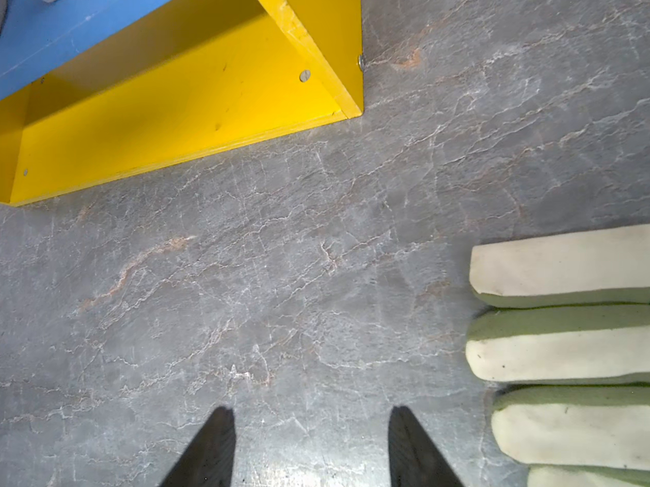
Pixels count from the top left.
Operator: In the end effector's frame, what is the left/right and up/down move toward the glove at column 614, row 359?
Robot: Move 13.8 cm right and 3.1 cm down.
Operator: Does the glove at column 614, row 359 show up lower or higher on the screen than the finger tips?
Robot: The glove at column 614, row 359 is higher in the picture.
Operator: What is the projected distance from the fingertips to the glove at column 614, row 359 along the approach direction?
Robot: Roughly 5.5 cm.
